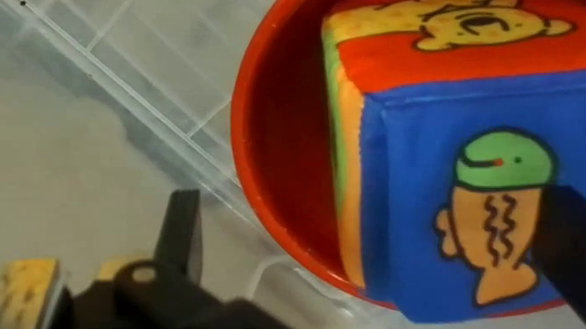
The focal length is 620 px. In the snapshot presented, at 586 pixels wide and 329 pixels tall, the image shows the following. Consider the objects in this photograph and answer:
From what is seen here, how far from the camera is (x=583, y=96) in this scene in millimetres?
141

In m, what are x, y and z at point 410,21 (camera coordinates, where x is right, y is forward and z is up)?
(0.033, 0.173, 0.040)

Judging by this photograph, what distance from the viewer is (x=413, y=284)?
169 millimetres

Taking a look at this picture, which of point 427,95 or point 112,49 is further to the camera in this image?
point 112,49

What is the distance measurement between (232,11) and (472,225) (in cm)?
13.9

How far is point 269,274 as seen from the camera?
31.2cm

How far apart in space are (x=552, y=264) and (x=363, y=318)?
0.606ft

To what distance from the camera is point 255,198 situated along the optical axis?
234mm

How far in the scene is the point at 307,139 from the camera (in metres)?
0.240

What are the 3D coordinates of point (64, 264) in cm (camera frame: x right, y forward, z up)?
(-8.7, 23.1, -3.8)

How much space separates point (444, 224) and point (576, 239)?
30mm

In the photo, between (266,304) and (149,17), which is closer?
(149,17)

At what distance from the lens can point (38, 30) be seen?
266mm

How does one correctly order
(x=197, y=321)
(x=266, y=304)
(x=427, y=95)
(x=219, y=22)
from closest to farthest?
(x=197, y=321) < (x=427, y=95) < (x=219, y=22) < (x=266, y=304)

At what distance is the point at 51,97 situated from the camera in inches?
10.57

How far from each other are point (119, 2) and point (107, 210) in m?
0.088

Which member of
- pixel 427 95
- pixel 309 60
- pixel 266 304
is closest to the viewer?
pixel 427 95

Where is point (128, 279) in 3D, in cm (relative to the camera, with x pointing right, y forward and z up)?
(-3.0, 11.1, -2.1)

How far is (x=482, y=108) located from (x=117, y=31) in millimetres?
173

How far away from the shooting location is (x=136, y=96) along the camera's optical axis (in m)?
0.278

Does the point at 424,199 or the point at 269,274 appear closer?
the point at 424,199

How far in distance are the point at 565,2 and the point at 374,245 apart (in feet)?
0.277

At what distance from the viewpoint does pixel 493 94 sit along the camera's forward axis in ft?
0.467
